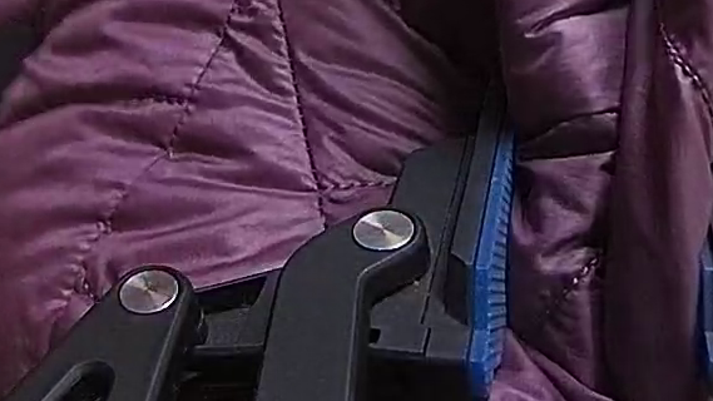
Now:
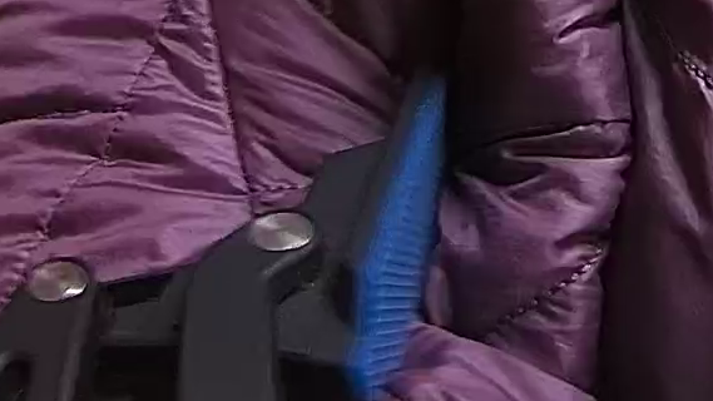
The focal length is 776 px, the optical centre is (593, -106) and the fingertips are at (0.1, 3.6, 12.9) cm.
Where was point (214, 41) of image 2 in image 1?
[283, 34]
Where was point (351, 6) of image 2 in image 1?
[418, 0]
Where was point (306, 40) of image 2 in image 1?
[374, 34]
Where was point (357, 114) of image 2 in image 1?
[424, 111]
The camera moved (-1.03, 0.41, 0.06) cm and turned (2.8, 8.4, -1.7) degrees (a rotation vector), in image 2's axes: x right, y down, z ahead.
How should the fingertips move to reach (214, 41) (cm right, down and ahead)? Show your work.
In image 1: (283, 34)
Lens distortion: too large to triangulate
Depth by eye ≈ 11.8 cm
Right of the camera ≈ -6.4 cm
Down from the camera ≈ 2.5 cm
Offset = (right, down, depth) − fingertips = (-6.4, 2.5, 11.8) − (0.1, 3.6, 12.9) = (-6.5, -1.1, -1.1) cm
Is that point where the fingertips would close? no
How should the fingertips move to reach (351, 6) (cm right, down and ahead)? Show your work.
In image 1: (418, 0)
Lens distortion: small
Corrected for the turn = (418, 0) rotated by (-2.8, -8.4, 1.7) degrees = (288, 38)
Parallax in x = 288 − 351 = -63 px
Pixels from centre = 288 − 593 = -305 px
Depth = (focal length × move right − pixels from centre × move ahead) ÷ parallax = (776 × (-1.03) − (-305) × 0.06) ÷ (-63) = (-799.28 − (-18.3)) ÷ (-63) = -780.98 ÷ (-63) = 12.4 cm
Right of the camera ≈ -4.0 cm
Down from the camera ≈ 1.9 cm
Offset = (right, down, depth) − fingertips = (-4.0, 1.9, 12.4) − (0.1, 3.6, 12.9) = (-4.1, -1.7, -0.5) cm
Is that point where the fingertips would close? no
